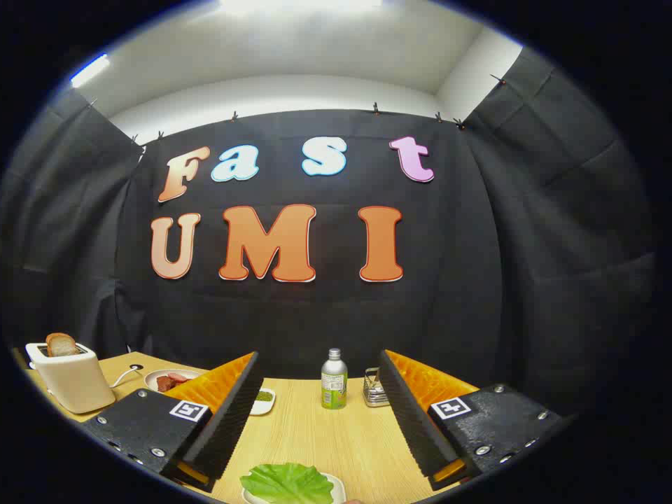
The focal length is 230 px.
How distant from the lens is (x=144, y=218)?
36.16 inches

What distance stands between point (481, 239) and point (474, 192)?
0.803ft

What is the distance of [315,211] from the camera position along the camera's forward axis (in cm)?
89.3

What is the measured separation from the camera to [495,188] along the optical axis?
0.780 m

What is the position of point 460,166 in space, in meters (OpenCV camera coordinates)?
(0.608, -0.475, 0.922)

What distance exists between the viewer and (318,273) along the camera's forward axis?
83.1 cm

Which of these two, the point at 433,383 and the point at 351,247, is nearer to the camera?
the point at 433,383

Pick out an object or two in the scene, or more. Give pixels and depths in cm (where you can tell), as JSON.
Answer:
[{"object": "wooden table", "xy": [316, 434]}, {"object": "white plate", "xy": [153, 376], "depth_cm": 41.7}, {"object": "small metal holder", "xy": [374, 389], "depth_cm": 44.9}, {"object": "green label", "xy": [333, 379], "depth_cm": 43.1}, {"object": "white toaster", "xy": [71, 378]}, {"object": "small white tray", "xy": [339, 486]}]

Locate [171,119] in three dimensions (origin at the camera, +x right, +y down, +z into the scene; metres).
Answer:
(-1.285, -1.254, 1.159)

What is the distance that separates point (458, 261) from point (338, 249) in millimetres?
485

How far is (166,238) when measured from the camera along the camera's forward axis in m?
0.879

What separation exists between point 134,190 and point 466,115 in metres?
2.134

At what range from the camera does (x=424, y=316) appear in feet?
2.650

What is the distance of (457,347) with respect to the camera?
28.88 inches

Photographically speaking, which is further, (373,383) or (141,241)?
(141,241)

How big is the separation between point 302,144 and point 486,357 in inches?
53.51

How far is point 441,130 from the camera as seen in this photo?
101.3cm

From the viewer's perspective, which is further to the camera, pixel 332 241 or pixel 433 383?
pixel 332 241
